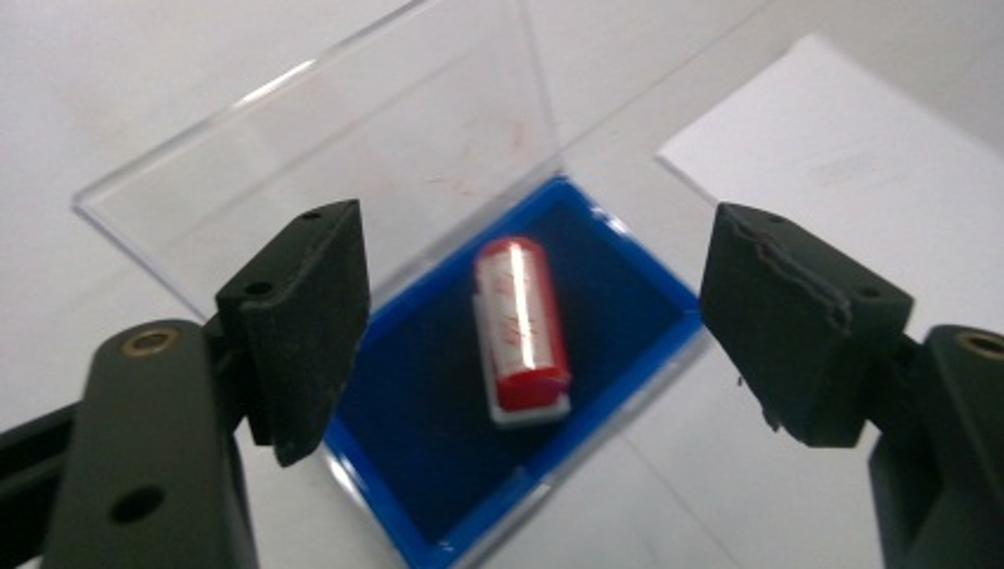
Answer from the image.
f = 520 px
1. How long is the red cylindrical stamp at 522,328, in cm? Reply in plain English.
In the real world, the longest dimension of the red cylindrical stamp at 522,328 is about 6 cm.
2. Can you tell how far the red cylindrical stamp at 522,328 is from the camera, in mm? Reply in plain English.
Measured from the camera, the red cylindrical stamp at 522,328 is 160 mm away.
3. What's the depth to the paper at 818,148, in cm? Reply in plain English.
From where the picture was taken, the paper at 818,148 is about 23 cm away.
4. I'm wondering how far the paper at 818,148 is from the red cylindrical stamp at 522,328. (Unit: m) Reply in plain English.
Measured in 3D, the distance from the red cylindrical stamp at 522,328 to the paper at 818,148 is 0.17 m.
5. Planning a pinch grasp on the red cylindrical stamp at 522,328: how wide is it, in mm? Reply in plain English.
To grasp the red cylindrical stamp at 522,328, the gripper must open about 25 mm.
